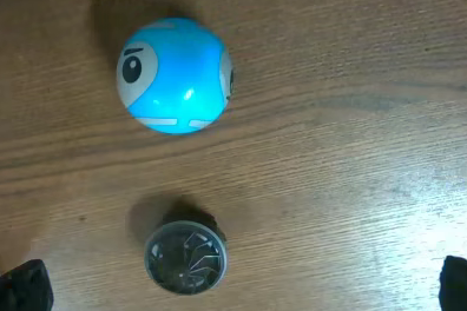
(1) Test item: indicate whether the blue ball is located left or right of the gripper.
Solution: Left.
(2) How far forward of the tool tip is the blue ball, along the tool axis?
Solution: 104 mm.
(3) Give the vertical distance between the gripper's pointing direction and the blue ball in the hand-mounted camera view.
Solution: Up 31 mm.
